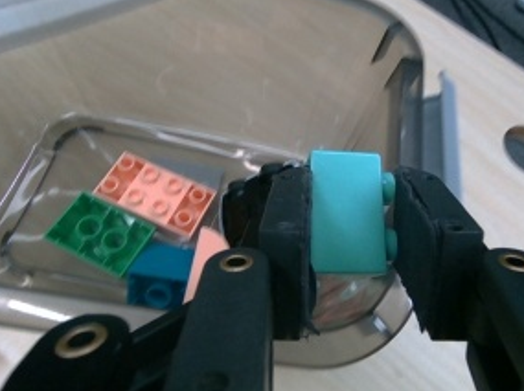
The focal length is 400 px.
Operator: Not the length, the width: how wide is the green brick at <102, 234>? A rough figure will do.
Robot: roughly 31 mm
Operator: Need to know how long the green brick at <102, 234> is before moving on. A rough figure will do.
Robot: roughly 48 mm
Operator: What is the depth value of the green brick at <102, 234>? A rough figure will do.
Robot: roughly 220 mm
Operator: hey which is further back, the blue brick at <159, 276> or the pink brick at <159, 193>
Robot: the pink brick
Operator: Find the depth of the teal brick at <344, 210>. A rough figure will do.
Robot: roughly 101 mm
